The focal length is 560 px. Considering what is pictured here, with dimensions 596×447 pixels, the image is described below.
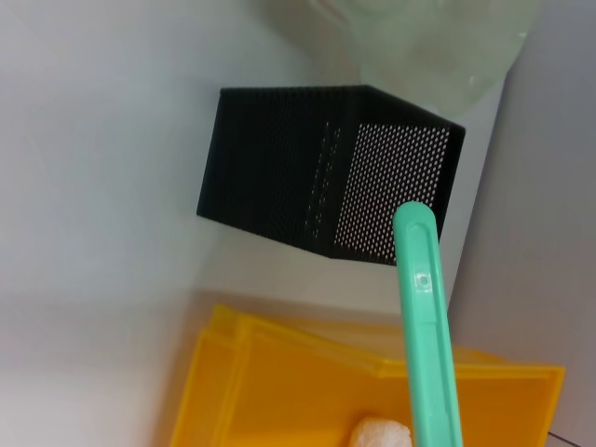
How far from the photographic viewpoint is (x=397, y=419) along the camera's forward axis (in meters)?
0.45

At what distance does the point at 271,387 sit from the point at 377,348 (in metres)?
0.09

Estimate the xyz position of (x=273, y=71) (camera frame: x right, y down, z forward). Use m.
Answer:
(-0.018, -0.088, 0.325)

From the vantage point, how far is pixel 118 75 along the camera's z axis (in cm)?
26.8

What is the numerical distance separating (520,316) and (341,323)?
0.496 feet

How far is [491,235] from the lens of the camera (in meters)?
0.47

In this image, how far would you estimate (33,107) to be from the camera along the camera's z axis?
0.25 m

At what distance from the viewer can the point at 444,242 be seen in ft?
1.53

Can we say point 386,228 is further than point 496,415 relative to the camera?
No

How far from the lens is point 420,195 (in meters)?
0.28

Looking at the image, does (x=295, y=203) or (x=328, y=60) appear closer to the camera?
(x=295, y=203)

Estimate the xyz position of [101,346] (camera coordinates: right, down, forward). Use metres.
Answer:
(-0.102, 0.061, 0.284)

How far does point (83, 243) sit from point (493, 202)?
1.100 feet

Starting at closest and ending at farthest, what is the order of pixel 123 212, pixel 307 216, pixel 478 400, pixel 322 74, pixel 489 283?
pixel 307 216
pixel 123 212
pixel 322 74
pixel 478 400
pixel 489 283

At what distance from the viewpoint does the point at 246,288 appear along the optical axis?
337 millimetres

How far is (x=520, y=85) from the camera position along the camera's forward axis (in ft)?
1.55

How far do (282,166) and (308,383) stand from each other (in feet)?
0.60

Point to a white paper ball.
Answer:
[381, 434]
